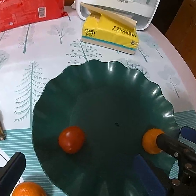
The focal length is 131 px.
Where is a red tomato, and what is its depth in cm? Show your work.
Position in the image: (71, 139)
Edges: (62, 149), (81, 130)
Size in the image = sqrt((81 - 62)^2 + (149 - 130)^2) = 27 px
Real size: about 3.5 cm
Depth = focal length * real size / size in the image = 131 * 3.5 / 27 = 17.0 cm
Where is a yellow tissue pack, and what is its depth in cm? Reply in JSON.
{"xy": [110, 33], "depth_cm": 24.0}
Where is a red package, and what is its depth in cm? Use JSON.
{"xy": [18, 13], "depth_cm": 25.7}
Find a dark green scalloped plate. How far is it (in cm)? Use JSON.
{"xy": [101, 83], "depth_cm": 22.3}
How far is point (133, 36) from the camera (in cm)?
23.7
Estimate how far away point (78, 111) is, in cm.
20.1
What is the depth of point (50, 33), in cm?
29.1
